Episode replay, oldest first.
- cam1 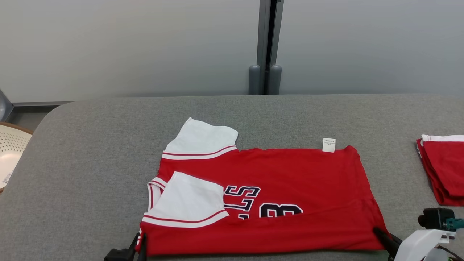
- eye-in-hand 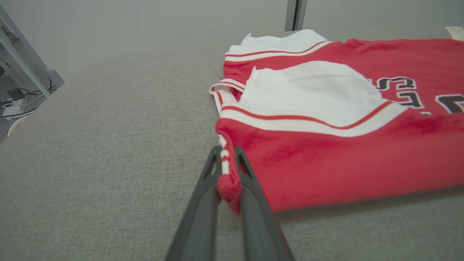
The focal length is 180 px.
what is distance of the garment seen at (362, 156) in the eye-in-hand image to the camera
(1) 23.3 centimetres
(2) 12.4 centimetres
2
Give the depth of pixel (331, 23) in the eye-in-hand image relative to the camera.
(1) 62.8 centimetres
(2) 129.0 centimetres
1
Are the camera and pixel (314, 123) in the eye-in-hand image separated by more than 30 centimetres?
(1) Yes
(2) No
2
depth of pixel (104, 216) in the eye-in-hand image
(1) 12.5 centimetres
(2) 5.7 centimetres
1
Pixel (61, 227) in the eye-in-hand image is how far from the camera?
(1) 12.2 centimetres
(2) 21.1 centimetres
1
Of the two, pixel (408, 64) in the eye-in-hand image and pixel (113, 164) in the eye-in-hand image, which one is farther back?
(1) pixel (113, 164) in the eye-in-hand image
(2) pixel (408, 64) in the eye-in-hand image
2
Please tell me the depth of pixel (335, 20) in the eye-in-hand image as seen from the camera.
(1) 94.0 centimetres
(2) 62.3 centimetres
2
